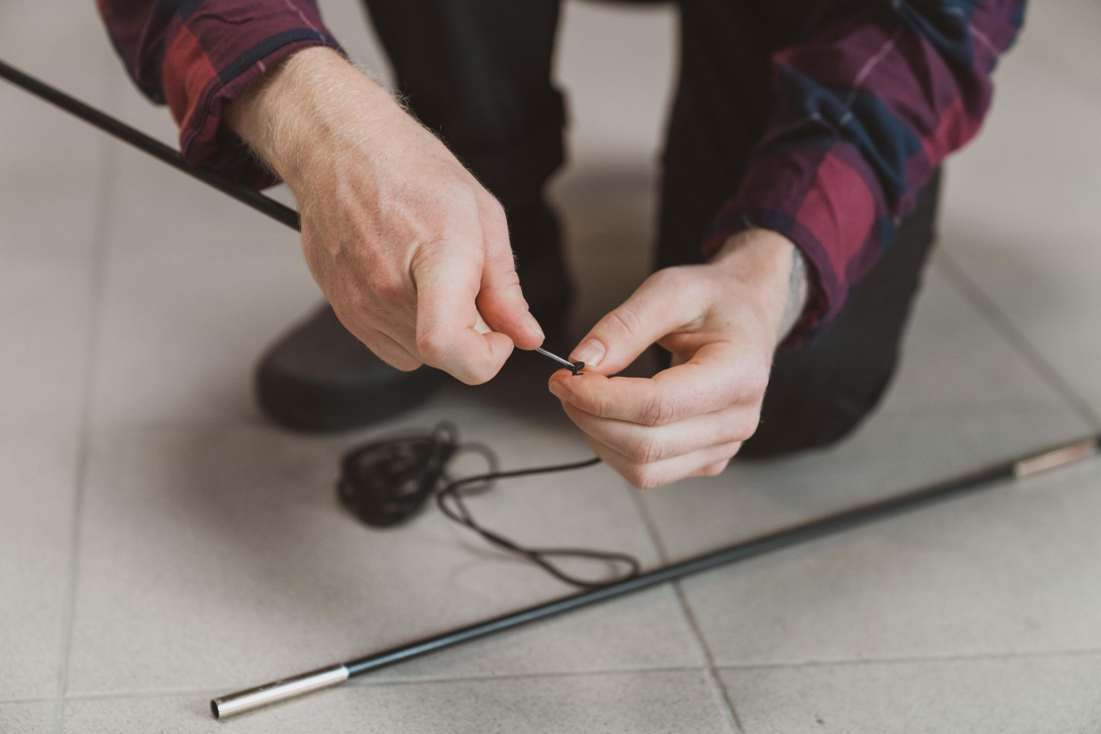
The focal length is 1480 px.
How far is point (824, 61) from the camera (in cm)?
73.8
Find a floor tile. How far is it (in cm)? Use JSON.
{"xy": [325, 570], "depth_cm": 75.8}
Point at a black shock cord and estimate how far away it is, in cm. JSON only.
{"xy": [425, 475], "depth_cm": 81.3}
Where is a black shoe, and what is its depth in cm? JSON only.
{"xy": [367, 382], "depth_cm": 85.0}
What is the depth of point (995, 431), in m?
0.900
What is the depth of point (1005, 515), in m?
0.825
